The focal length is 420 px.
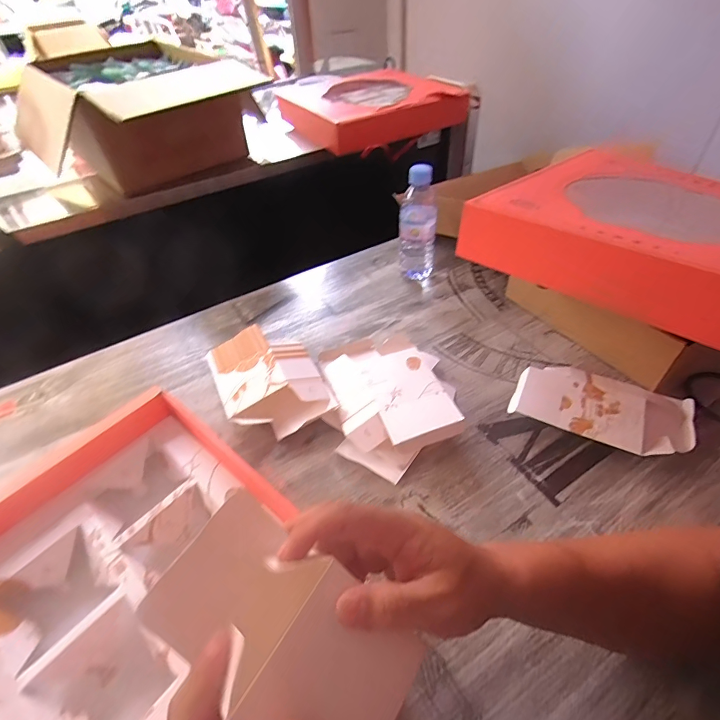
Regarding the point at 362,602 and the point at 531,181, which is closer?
the point at 362,602

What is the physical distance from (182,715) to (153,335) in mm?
557

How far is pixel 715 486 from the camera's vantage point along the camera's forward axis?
0.444m

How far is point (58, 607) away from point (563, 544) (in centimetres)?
45.7

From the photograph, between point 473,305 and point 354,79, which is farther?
point 354,79

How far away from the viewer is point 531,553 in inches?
11.60

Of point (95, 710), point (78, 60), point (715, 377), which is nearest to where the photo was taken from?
point (95, 710)

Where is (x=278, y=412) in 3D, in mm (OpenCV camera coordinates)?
(-101, 66, 519)

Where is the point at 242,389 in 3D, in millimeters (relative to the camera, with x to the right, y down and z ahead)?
(-154, 38, 543)

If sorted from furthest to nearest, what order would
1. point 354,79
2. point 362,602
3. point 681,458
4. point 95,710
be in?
point 354,79 → point 681,458 → point 95,710 → point 362,602

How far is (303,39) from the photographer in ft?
5.894

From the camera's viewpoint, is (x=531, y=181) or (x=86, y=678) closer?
(x=86, y=678)

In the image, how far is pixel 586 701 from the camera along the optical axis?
32.6 centimetres

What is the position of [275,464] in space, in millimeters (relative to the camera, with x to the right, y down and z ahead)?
(-100, 123, 493)

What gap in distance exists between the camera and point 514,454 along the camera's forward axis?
0.485 m

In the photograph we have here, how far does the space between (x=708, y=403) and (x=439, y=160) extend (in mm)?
994

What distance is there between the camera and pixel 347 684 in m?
0.220

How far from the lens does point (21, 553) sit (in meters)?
0.399

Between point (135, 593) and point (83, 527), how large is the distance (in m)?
0.098

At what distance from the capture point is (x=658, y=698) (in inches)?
12.71

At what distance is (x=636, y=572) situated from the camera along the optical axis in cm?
29.0

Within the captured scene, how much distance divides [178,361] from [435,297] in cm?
42.1

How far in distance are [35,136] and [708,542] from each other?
1200 millimetres
